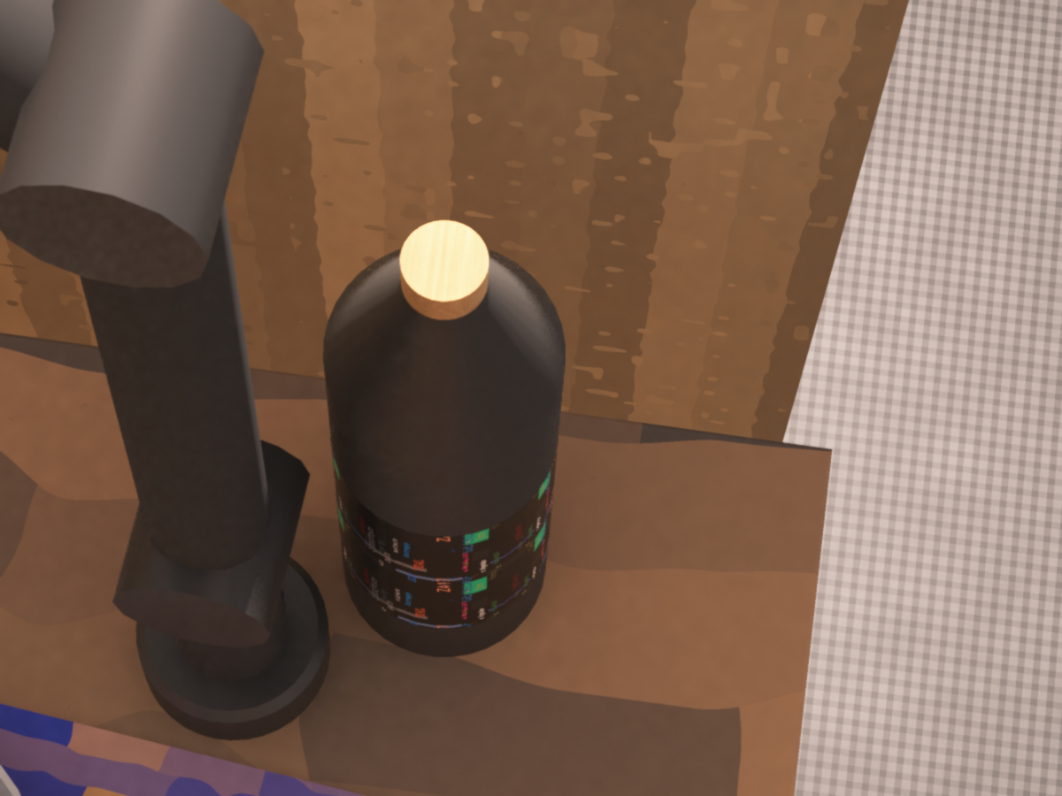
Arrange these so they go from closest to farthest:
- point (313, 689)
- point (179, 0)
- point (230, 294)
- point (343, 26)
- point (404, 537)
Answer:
point (179, 0) < point (230, 294) < point (404, 537) < point (313, 689) < point (343, 26)

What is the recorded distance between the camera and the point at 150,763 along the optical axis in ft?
4.158

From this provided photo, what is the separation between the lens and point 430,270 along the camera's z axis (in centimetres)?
101.7

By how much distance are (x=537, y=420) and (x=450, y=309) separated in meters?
0.078

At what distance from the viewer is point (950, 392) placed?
2.356 m

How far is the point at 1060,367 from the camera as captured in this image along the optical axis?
7.765 feet

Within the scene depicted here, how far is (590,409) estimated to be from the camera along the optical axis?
1.897 metres

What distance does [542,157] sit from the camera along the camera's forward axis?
1584mm

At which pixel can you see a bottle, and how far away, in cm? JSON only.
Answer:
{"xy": [444, 440], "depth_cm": 106.7}

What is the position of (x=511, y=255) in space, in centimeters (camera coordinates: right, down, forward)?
(-1.1, -8.1, 170.1)

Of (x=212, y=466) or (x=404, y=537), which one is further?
(x=404, y=537)

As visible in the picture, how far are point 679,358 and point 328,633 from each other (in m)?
0.576

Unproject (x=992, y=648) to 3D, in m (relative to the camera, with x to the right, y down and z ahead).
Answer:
(0.349, 0.190, 2.278)

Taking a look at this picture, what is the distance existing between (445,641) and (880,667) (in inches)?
41.31

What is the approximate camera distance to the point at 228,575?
111.9 cm

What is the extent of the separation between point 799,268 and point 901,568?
68.1cm

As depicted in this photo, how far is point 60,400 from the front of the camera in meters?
1.330

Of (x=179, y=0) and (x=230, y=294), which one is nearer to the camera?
(x=179, y=0)
